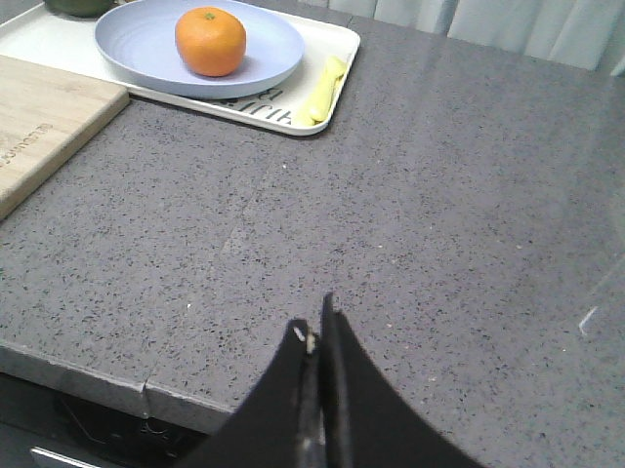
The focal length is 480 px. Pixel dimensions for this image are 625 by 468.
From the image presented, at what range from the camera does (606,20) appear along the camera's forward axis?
0.634m

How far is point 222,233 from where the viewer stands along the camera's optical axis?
365 millimetres

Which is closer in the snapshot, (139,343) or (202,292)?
(139,343)

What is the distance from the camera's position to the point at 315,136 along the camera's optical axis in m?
0.474

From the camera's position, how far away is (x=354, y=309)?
0.330 meters

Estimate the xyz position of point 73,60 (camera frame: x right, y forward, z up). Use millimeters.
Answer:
(-251, 517, 172)

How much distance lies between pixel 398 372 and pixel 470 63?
483mm

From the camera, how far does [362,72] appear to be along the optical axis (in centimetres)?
58.8

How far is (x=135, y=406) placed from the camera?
0.283m

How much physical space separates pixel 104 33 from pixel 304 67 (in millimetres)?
219

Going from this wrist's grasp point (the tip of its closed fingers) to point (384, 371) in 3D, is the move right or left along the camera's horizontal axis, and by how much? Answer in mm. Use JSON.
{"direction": "right", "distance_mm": 44}

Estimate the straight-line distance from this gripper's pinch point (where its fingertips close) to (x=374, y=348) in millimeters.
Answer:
205

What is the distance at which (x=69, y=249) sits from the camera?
34.2cm

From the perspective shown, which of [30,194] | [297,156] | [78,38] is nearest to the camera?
[30,194]

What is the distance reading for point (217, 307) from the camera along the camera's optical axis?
1.042 feet

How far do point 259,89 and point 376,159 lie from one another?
14.2cm

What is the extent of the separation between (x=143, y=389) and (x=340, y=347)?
0.218 m

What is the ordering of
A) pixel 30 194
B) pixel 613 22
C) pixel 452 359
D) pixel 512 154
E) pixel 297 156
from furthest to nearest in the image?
pixel 613 22, pixel 512 154, pixel 297 156, pixel 30 194, pixel 452 359

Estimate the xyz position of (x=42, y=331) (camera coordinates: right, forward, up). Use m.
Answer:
(-0.161, 0.293, -0.066)

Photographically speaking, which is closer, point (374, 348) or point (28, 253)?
point (374, 348)

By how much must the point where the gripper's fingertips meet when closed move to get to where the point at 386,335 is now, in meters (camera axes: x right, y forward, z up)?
(0.048, 0.203, -0.043)

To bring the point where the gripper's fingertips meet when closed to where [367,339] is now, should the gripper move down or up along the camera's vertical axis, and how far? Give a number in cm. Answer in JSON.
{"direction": "down", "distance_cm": 4.5}

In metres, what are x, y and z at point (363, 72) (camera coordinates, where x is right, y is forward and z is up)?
(0.066, 0.588, 0.183)

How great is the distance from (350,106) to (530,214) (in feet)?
0.708

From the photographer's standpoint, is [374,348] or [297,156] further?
[297,156]

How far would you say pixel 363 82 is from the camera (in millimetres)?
570

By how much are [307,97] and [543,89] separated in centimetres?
31.4
